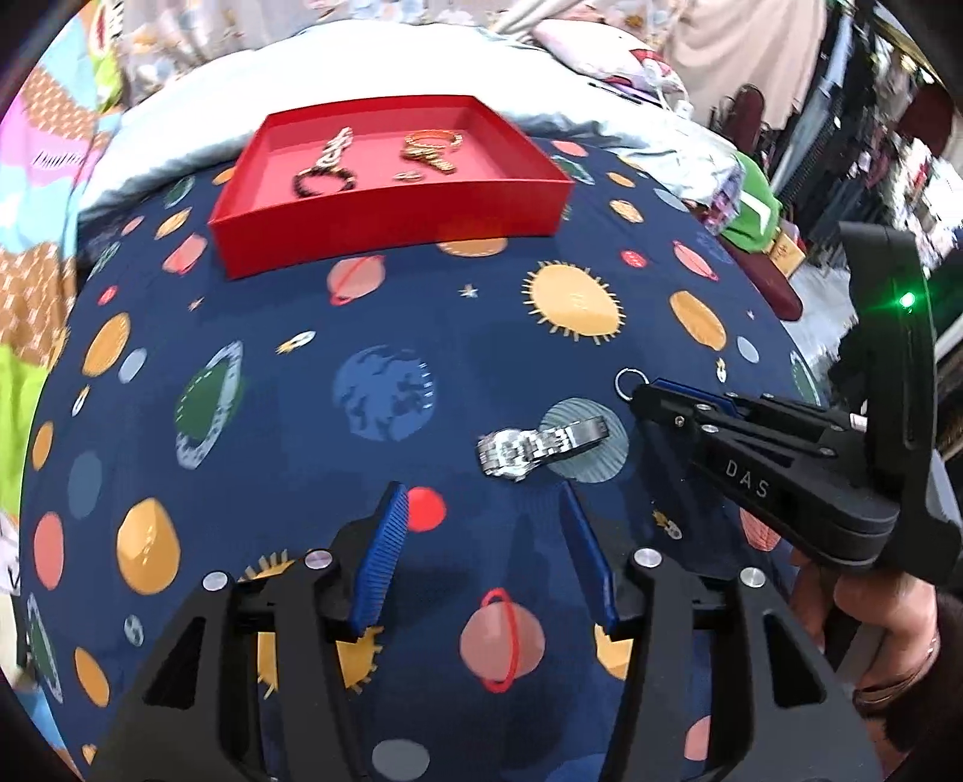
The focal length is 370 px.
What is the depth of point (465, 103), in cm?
33.7
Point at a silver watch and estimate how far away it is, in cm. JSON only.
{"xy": [539, 449], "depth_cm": 16.1}
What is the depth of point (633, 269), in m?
0.26
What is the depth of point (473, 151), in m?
0.33
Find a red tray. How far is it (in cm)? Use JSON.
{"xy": [392, 235], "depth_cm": 22.2}
